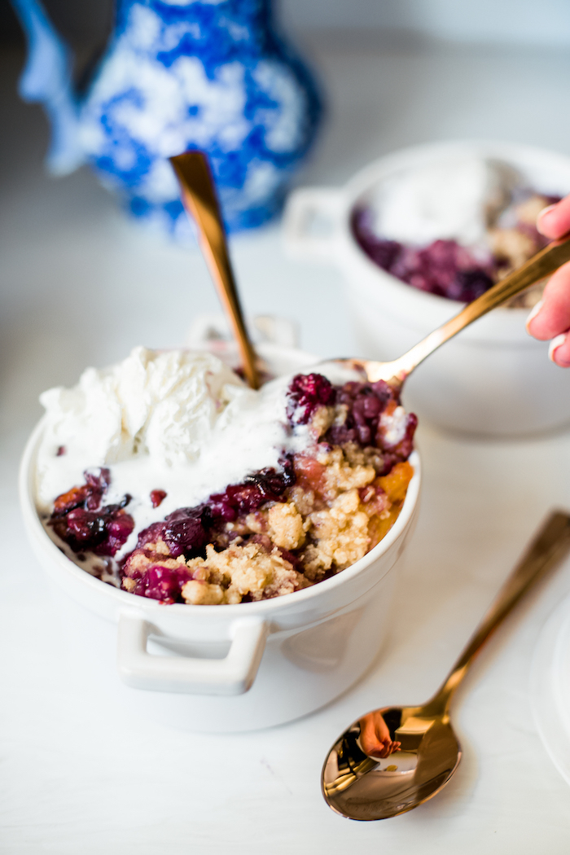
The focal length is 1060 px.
### If I'm looking through this camera, how far away is the surface at (307,433) (centimeters)?
29.3cm

### Is it the white ceramic ramekin at (238,636) or the gold spoon at (214,245) that's farther from the camera?
the gold spoon

### Tell me the distance between the camera and the scoop of whipped cream at (136,415). [centimeters]
29.3cm

### What's the distance to the surface at (352,389) from the camera position (centimeters)?
30.5cm

### distance from camera to the surface at (199,87) (centimeters)?
41.9cm

